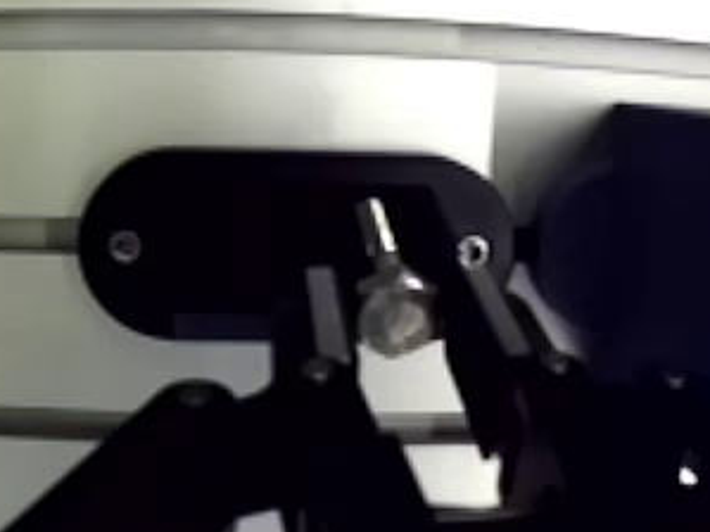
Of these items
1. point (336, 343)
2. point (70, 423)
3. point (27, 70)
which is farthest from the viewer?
point (70, 423)

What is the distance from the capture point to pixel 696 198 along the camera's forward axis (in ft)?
0.60

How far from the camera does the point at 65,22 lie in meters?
0.21

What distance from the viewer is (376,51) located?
0.22 meters

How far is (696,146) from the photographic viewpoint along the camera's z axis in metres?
0.18

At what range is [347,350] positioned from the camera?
0.15 m

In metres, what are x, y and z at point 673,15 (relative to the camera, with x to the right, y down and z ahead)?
(0.085, -0.064, 0.223)

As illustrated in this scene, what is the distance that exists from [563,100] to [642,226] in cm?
3.9

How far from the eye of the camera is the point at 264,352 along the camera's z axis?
0.23m

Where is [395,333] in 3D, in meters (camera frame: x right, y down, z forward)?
(0.008, 0.013, 0.175)

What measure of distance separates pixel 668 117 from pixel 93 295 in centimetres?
14.3

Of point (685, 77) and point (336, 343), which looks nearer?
point (336, 343)

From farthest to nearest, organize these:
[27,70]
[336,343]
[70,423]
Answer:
1. [70,423]
2. [27,70]
3. [336,343]

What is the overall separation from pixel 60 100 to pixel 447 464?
0.451ft

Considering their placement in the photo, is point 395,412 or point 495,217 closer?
point 495,217

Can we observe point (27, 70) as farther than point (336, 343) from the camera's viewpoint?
Yes

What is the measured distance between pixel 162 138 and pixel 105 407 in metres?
0.07

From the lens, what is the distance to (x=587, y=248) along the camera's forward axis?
0.22 m

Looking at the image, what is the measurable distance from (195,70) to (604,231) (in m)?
0.11

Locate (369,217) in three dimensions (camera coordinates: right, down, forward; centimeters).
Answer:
(0.3, -1.1, 20.1)

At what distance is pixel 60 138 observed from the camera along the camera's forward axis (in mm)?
208

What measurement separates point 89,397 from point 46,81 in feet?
0.26

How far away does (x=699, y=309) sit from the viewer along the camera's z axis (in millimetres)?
184
